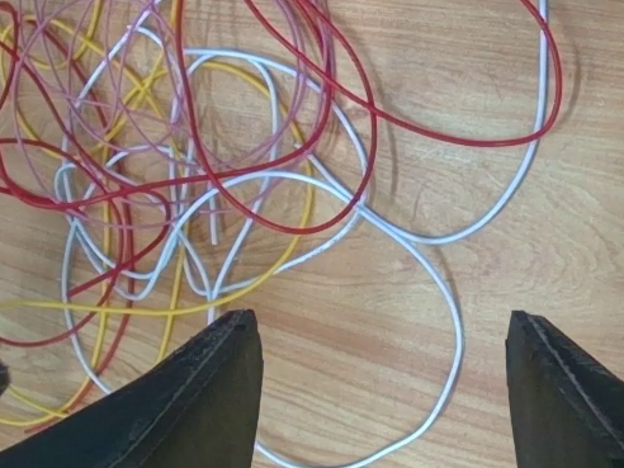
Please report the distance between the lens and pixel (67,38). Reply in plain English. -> I'd say 33 centimeters.
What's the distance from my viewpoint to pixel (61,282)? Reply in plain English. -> The camera is 35 centimeters from pixel (61,282).
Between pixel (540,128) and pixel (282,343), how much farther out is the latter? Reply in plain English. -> Looks like 5 centimeters.
